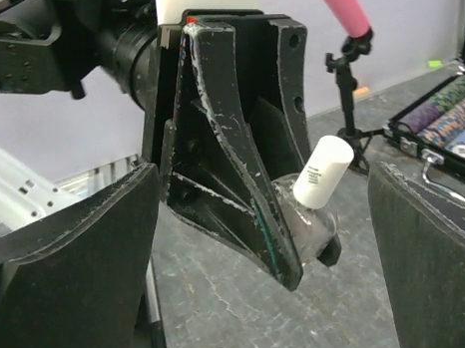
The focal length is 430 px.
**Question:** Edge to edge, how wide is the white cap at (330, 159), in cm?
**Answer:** Approximately 1.6 centimetres

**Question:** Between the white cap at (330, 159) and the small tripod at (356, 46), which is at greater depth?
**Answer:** The small tripod

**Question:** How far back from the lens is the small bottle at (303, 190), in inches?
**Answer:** Approximately 7.5 inches

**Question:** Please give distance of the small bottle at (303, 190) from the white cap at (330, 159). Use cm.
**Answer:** Approximately 2.2 centimetres

